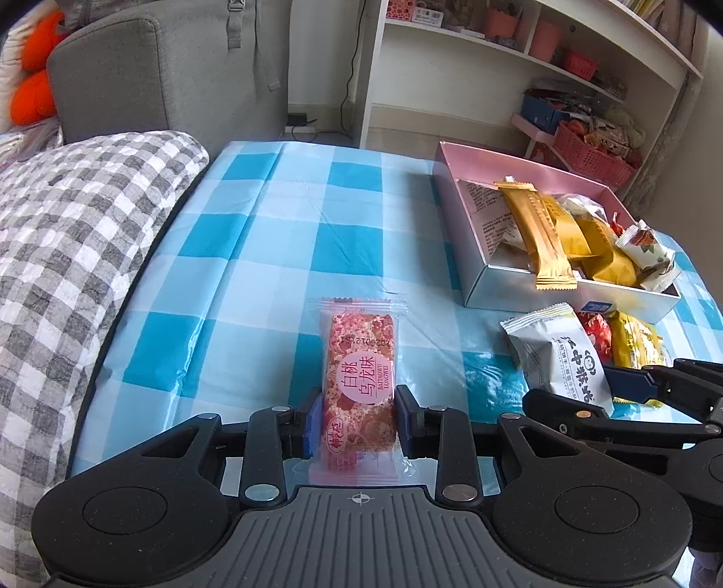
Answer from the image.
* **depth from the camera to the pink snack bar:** 146 millimeters
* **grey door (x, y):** Can't see any grey door
